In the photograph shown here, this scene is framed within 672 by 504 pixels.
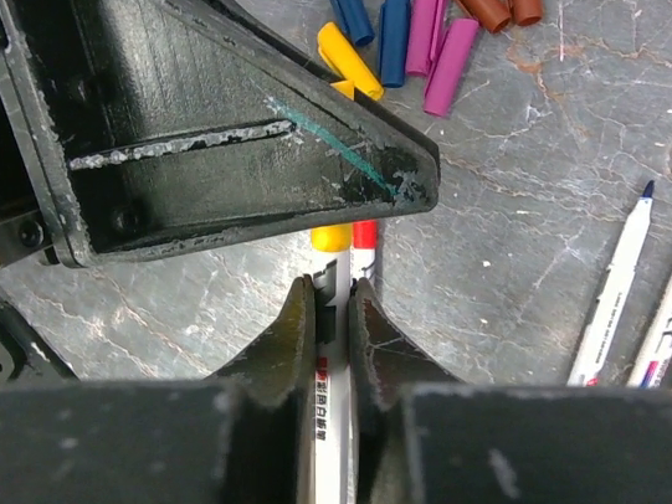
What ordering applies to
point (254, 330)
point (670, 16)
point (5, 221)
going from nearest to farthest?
point (5, 221), point (670, 16), point (254, 330)

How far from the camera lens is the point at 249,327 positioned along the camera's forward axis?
0.856ft

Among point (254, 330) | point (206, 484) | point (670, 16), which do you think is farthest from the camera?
point (254, 330)

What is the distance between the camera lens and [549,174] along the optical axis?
204 mm

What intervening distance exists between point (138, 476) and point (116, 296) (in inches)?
11.35

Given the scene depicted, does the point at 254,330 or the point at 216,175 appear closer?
the point at 216,175

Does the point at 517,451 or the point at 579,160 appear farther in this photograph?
the point at 579,160

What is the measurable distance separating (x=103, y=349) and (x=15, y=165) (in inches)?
8.65

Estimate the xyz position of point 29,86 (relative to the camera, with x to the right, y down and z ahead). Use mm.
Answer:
(-61, -33, 96)

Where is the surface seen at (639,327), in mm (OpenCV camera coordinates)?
(124, 31, 196)

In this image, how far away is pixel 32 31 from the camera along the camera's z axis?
9.4cm

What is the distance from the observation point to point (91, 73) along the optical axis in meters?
0.106

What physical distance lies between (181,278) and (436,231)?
0.145 m

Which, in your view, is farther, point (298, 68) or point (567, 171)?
point (567, 171)

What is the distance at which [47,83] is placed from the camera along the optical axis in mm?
97

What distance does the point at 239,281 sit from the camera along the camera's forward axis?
261 millimetres

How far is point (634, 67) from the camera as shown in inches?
7.47

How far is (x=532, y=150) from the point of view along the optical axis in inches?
8.08

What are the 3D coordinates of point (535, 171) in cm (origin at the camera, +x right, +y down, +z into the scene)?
(8.6, -3.4, 20.5)

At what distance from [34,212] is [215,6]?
0.063 meters

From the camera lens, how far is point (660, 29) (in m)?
0.186

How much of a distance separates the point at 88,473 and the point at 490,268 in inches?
7.96

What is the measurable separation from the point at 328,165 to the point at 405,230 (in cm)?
12.5
